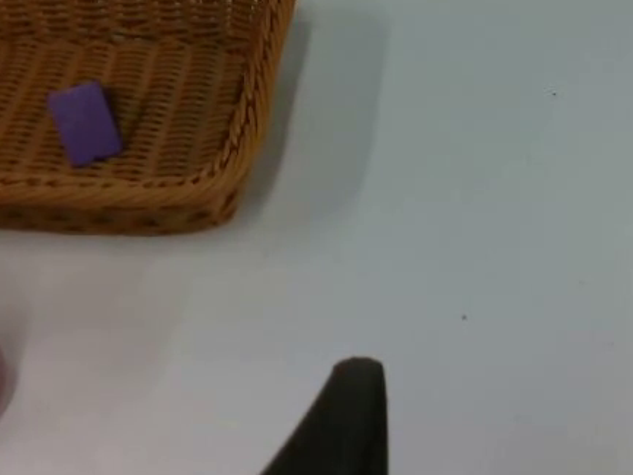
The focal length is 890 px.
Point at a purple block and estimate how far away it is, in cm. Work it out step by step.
Location: (84, 119)
Edge pixels: (72, 88), (98, 158)
Size in pixels = sqrt((98 - 72)**2 + (158 - 88)**2) = 75 px
Physical size ~ 4.1 cm
Distance = focal length * physical size / size in pixels = 890 * 4.1 / 75 = 48.7 cm
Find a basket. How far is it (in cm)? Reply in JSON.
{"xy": [179, 24], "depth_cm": 56.6}
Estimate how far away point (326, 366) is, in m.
0.428
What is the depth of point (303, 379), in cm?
42.3
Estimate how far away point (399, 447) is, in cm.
40.0
